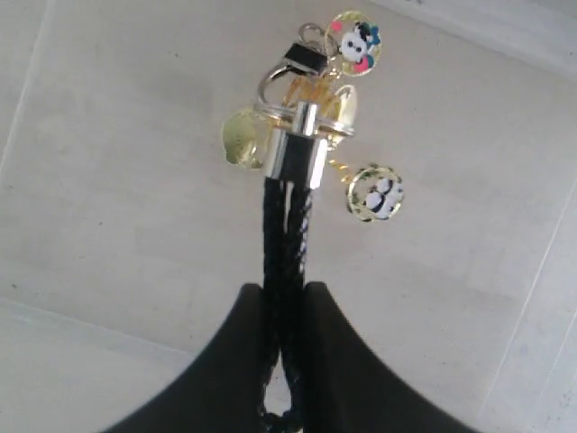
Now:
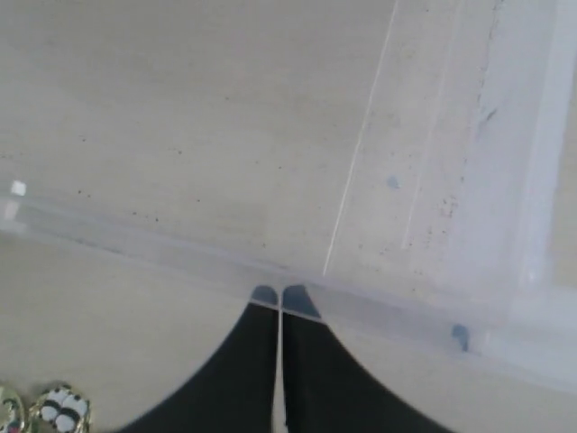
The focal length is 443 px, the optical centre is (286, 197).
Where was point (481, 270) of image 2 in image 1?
out of view
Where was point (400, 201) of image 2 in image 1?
[523, 364]
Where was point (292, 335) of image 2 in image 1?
on the gripper
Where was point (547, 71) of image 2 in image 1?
out of view
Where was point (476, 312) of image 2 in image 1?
out of view
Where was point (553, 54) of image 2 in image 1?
out of view
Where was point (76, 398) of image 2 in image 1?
out of view
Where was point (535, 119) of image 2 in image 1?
out of view
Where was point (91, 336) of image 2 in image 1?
out of view
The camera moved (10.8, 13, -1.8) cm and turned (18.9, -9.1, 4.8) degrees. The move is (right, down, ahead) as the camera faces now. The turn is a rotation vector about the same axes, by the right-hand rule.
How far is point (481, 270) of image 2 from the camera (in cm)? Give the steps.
In image 1: out of view, so can't triangulate
Depth by eye ~ 16.9 cm
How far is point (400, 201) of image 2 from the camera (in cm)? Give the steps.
In image 1: (523, 364)
Lens distortion: small
Without the rotation = (523, 364) rotated by (-18.9, 9.1, -4.8) degrees = (718, 567)
Parallax in y = 567 - 201 = 366 px
Pixels from centre = 567 - 197 = 370 px
Depth = (focal length * move down - pixels from centre * move ahead) / parallax = (443 * 13 - 370 * (-1.8)) / 366 = (5759 - (-666)) / 366 = 6425 / 366 = 17.6 cm
